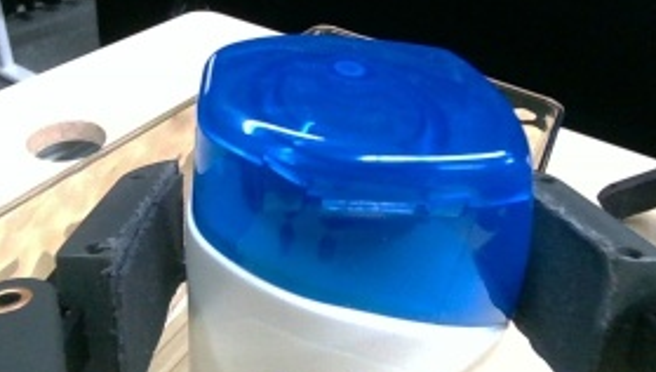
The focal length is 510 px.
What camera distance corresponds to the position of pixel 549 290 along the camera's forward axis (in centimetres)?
8.2

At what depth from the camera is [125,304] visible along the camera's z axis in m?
0.07

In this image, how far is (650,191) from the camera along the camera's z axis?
324 millimetres

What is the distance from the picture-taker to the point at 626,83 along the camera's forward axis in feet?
2.93

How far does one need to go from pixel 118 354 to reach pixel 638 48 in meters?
0.99

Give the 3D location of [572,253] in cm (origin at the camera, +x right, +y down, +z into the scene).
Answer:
(3.5, 1.0, 7.6)

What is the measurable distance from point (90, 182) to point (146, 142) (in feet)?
0.10

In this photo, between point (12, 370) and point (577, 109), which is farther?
point (577, 109)

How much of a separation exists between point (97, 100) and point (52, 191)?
7.90 inches

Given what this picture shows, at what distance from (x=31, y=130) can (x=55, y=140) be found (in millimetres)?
18

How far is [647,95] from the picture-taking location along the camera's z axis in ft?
2.90

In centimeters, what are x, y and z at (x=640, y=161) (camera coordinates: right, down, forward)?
(23.8, -2.0, 40.7)

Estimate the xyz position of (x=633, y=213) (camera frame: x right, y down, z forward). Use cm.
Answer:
(18.9, 1.6, 33.2)

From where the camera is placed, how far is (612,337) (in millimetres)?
72

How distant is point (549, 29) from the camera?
91.3 centimetres

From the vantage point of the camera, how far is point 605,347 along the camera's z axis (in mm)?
72

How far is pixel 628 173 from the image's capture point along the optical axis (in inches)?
15.34

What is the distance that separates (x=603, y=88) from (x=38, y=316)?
1.01 m

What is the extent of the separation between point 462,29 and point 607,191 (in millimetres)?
728
